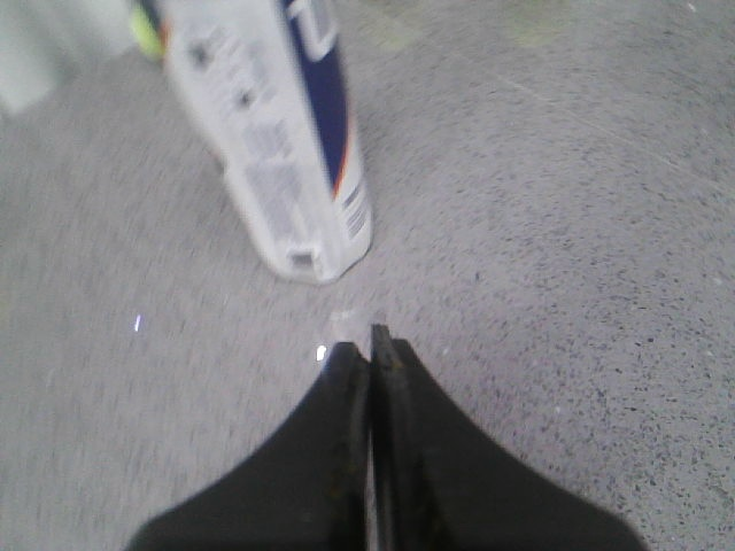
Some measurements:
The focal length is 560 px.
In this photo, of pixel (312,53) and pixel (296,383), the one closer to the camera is pixel (312,53).
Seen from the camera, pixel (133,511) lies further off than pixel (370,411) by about 17.9 cm.
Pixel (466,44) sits 47.0 cm from the camera.
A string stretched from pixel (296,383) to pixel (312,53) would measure 18.2 cm.
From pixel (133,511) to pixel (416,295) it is 18.9 cm.
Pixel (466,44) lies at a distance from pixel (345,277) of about 24.1 cm.
